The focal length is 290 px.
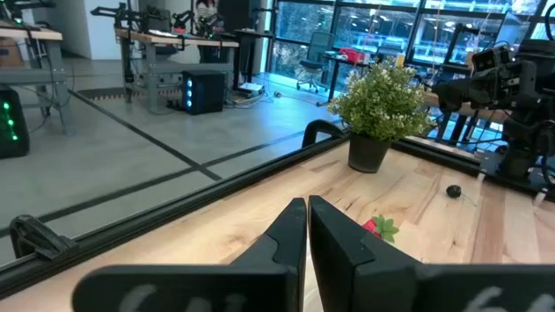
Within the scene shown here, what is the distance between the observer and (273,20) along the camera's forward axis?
448.5cm

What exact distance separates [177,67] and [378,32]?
2805mm

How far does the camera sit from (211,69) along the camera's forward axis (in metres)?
3.466

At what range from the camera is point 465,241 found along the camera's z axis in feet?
1.378

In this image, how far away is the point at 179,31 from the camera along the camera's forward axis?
3.161m

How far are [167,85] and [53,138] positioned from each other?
1389mm

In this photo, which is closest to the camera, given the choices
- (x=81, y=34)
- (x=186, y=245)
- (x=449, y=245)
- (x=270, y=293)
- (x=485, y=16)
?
(x=270, y=293)

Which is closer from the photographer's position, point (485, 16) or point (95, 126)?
point (95, 126)

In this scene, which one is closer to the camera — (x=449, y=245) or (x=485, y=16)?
(x=449, y=245)

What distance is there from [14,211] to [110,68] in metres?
3.583

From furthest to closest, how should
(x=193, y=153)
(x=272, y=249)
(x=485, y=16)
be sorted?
(x=485, y=16) > (x=193, y=153) > (x=272, y=249)

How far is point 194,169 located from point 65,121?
1194 mm

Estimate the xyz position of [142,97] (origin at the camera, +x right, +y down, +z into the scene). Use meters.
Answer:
(-1.739, -0.750, 3.680)

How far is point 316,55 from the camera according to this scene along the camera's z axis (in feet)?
14.446

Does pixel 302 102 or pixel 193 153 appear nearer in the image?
pixel 193 153

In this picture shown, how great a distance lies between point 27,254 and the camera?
11.39 inches

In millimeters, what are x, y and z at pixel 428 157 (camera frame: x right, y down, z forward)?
(386, 5, 722)

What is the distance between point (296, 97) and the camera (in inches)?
185.96

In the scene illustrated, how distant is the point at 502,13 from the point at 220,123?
3.660 meters

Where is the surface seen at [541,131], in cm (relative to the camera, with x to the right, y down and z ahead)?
(51.8, -4.8, 55.1)

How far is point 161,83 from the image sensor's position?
3.346 metres

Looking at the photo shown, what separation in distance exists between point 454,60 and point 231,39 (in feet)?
9.064

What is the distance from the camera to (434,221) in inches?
18.09
